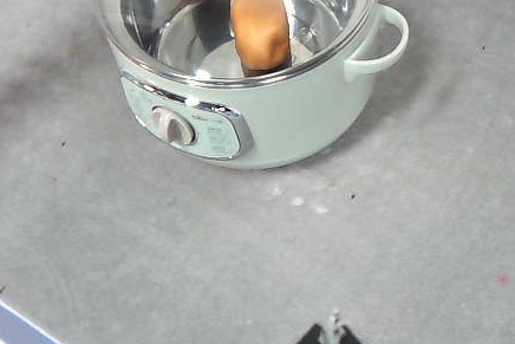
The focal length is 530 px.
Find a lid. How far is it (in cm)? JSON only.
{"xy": [163, 10], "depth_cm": 51.2}
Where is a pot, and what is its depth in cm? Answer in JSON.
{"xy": [228, 116], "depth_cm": 42.6}
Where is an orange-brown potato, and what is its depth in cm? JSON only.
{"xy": [258, 8], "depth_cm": 47.6}
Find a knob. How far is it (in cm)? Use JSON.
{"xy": [174, 130], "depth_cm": 44.4}
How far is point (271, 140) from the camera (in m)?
0.462
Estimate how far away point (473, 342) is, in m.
0.453
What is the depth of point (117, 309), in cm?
46.6
